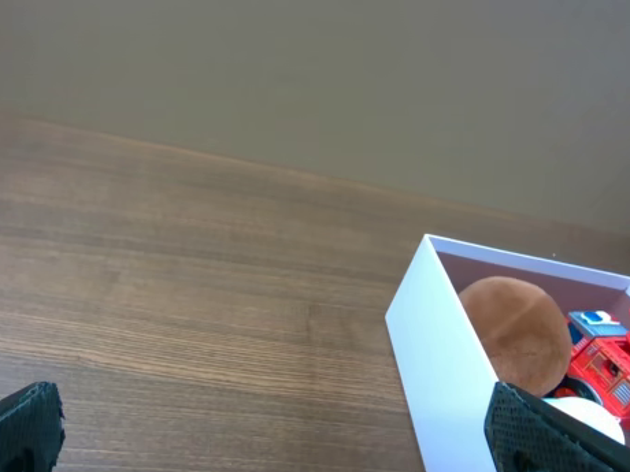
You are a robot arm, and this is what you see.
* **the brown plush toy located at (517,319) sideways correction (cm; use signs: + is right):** 17.2
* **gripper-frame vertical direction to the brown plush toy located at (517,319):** down
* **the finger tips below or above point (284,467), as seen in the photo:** above
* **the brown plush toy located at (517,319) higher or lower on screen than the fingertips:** higher
